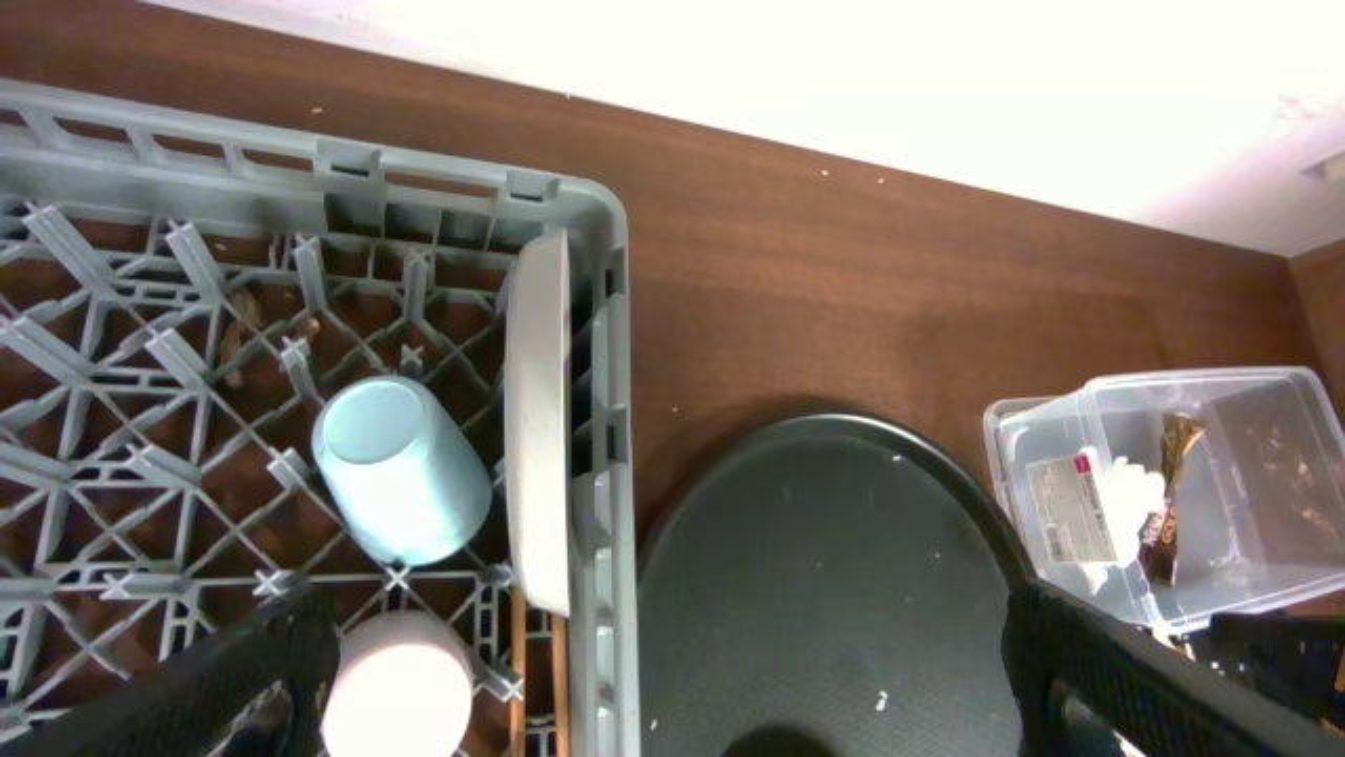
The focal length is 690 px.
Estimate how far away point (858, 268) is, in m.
0.60
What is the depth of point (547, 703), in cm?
39.3
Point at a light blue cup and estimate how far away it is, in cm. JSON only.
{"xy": [400, 463], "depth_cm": 30.1}
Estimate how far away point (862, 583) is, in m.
0.50
